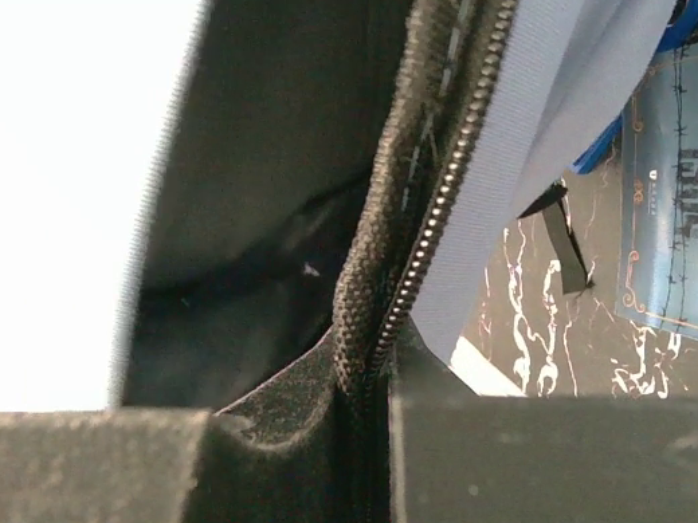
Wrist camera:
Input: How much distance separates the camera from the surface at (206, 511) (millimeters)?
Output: Looks like 43 mm.
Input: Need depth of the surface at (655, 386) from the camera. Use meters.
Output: Roughly 0.376 m from the viewpoint.
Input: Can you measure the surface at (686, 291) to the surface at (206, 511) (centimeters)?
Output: Straight line: 29.7 cm.
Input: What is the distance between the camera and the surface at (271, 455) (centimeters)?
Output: 4.8 cm, roughly.
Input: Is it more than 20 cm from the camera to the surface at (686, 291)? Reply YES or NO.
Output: YES.
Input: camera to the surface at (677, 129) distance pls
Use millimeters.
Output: 278 mm, roughly.
